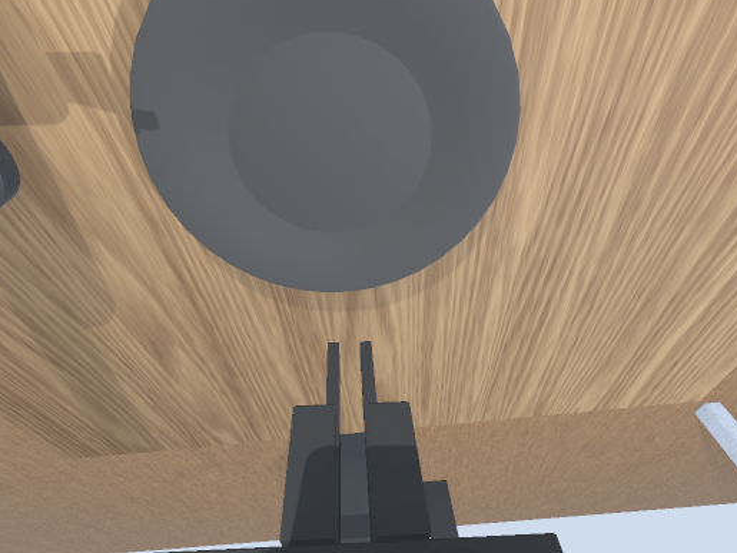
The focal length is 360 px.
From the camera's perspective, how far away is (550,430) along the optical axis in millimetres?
2406

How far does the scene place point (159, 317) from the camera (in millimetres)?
382

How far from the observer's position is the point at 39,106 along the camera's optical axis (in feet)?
0.766

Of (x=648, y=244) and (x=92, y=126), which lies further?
(x=648, y=244)

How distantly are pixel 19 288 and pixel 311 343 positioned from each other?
0.300 meters

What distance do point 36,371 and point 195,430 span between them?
227 mm

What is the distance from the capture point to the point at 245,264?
0.312 metres

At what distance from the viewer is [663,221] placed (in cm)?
34.4

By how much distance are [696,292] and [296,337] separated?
458 mm

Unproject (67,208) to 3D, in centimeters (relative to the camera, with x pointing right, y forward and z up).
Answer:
(-25.3, 28.6, 5.7)

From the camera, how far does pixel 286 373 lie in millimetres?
470

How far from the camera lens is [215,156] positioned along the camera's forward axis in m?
0.260

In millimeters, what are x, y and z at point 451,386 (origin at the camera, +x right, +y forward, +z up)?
(117, 519, -156)

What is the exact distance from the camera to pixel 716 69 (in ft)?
0.837

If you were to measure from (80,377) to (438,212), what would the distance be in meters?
0.488
